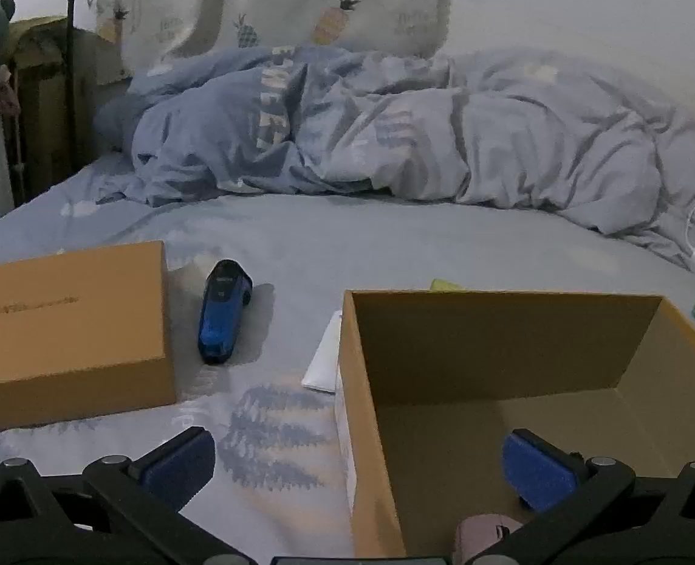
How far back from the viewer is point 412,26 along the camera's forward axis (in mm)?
1156

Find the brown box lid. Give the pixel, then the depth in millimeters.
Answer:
[34, 336], 335 millimeters

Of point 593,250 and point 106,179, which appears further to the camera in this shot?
point 106,179

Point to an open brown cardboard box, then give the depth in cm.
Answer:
[672,348], 31.4 cm

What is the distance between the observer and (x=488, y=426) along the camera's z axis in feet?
1.121

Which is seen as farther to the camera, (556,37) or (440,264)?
(556,37)

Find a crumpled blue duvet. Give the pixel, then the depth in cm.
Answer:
(380,123), 81.7 cm

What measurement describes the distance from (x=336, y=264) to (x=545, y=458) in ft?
1.593

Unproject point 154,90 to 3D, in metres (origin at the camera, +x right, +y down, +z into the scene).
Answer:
(-0.499, -0.508, 1.028)

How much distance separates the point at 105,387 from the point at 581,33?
4.797 ft

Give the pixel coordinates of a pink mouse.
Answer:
(483, 537)

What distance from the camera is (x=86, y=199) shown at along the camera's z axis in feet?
2.570

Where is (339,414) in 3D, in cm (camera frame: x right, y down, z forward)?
(-0.6, 9.2, 30.7)

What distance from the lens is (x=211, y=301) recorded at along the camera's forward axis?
43.4 cm

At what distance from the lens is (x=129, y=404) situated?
32.9 centimetres

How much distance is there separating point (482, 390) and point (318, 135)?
25.30 inches

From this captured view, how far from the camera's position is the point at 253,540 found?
0.800ft

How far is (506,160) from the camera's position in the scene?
851mm

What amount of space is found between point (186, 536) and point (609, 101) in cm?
114.9

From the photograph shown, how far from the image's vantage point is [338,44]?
3.936 ft

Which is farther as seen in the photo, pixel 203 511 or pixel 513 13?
pixel 513 13
